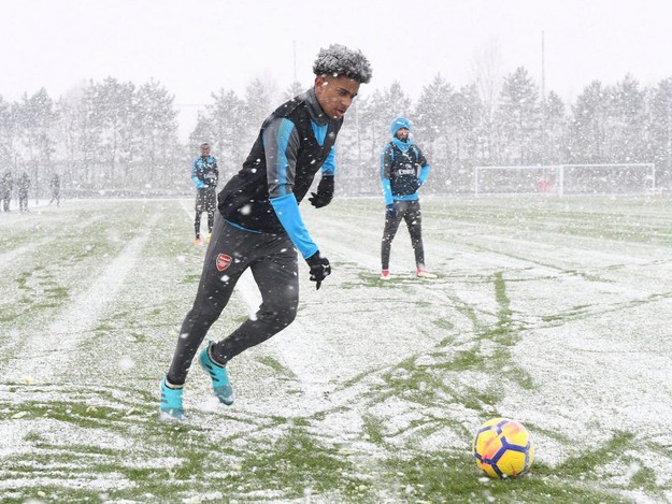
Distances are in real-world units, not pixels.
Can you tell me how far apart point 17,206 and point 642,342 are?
3947 centimetres

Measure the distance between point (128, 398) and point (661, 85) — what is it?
3224 inches

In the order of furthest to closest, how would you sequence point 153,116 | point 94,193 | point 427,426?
point 153,116, point 94,193, point 427,426

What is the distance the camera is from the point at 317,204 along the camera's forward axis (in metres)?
4.20

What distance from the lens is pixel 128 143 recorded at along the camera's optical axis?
7542 cm

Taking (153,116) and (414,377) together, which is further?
(153,116)

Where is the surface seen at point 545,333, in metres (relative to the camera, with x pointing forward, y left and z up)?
(5.89, -1.64, -0.64)

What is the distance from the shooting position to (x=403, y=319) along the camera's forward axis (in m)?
6.57

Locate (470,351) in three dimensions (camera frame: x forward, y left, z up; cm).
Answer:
(526, -94, -70)

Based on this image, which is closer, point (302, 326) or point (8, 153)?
point (302, 326)

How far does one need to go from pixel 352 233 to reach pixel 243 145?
5882cm

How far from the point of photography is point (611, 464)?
318 cm

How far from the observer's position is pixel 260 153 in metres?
3.65

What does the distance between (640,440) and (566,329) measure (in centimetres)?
262

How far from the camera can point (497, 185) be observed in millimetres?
59937

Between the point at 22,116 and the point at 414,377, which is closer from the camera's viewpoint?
the point at 414,377

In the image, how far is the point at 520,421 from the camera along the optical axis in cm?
378

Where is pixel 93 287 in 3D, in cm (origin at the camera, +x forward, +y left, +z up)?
(878, 283, -41)

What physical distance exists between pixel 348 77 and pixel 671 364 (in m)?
2.95

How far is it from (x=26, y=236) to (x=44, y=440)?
14943 millimetres

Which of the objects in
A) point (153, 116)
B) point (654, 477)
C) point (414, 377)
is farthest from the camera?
point (153, 116)

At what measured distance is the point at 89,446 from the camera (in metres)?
3.44

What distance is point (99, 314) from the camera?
6992 mm
